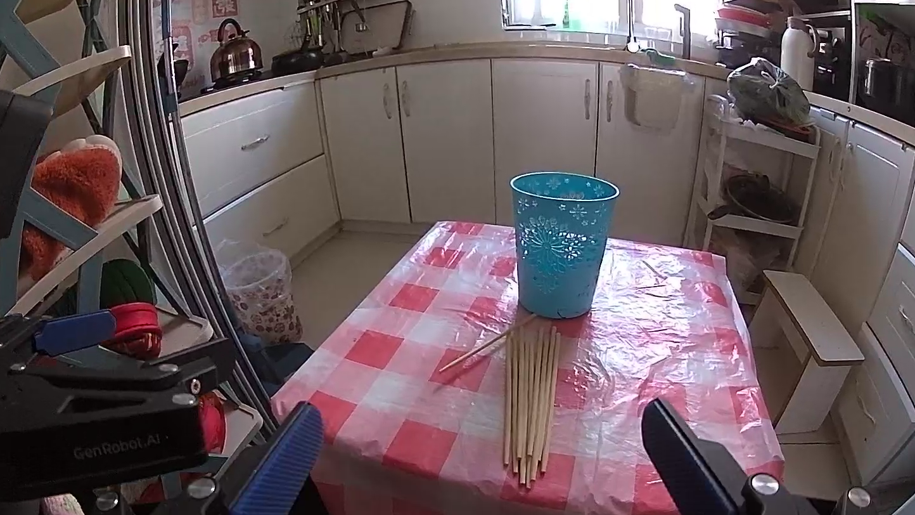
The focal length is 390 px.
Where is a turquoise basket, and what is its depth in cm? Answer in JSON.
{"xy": [561, 213], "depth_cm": 40.3}
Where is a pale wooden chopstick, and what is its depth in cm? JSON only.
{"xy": [530, 319], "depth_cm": 49.3}
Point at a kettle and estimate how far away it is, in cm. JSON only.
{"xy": [237, 56], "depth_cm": 111.4}
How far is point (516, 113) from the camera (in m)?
1.262
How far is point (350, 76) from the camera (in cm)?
130.8
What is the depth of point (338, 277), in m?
1.441
